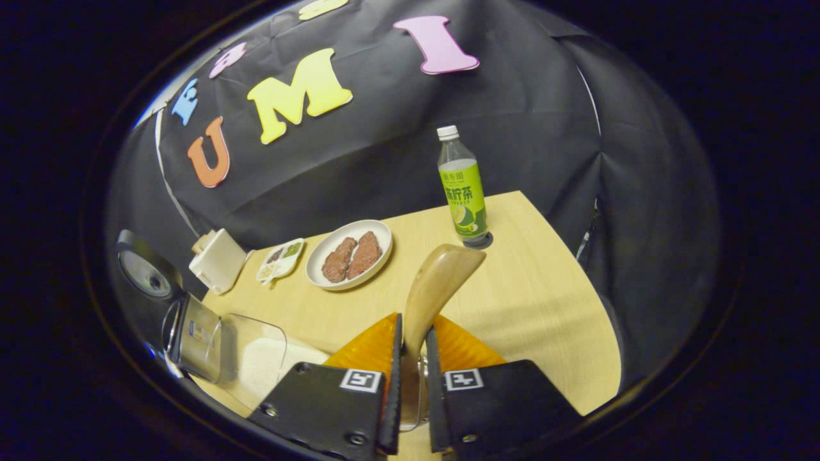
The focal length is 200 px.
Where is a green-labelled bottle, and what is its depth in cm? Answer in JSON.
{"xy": [462, 189], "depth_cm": 27.6}
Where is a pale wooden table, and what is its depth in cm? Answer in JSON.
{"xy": [538, 294], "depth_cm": 21.4}
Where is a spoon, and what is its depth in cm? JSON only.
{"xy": [435, 285], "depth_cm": 10.3}
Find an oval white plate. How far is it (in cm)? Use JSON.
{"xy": [349, 255], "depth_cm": 41.3}
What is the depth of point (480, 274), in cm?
27.6
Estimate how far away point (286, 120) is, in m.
0.453
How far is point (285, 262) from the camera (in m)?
0.466
